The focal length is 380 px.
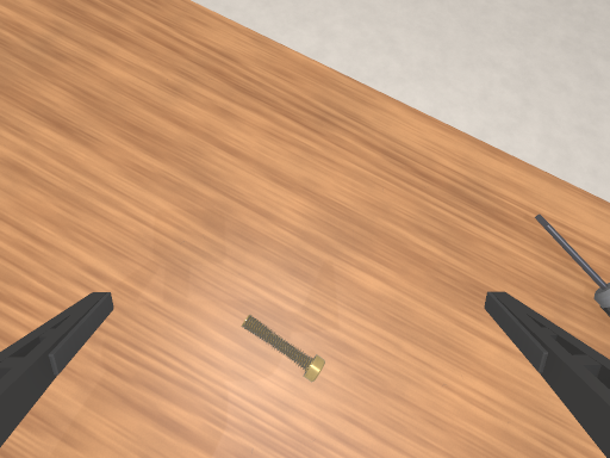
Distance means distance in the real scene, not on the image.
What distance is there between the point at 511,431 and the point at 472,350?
0.171 ft

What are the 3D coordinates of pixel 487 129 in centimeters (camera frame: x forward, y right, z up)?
(121.3, 58.5, 31.8)

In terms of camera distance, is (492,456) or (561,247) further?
(561,247)

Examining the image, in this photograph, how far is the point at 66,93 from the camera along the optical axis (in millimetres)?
300

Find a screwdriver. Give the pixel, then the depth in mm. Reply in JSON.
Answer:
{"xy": [603, 289], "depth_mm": 272}

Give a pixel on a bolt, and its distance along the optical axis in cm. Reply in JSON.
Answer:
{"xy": [285, 348], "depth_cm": 23.6}

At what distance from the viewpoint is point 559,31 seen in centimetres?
142.2

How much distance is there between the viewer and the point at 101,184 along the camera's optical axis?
27.4cm

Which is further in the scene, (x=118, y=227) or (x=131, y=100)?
(x=131, y=100)

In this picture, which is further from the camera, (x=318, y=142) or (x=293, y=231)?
(x=318, y=142)

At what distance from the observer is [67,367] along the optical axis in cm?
22.9

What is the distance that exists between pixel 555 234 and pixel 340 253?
0.162 meters

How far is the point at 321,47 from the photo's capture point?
1.270m

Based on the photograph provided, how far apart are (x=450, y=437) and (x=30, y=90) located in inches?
15.47

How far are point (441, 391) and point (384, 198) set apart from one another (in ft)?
0.460

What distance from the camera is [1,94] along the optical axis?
293mm

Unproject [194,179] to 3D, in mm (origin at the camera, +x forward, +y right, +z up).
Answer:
(283, -82, 37)

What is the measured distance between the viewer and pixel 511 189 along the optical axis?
0.310 m

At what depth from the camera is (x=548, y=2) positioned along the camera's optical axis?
58.14 inches
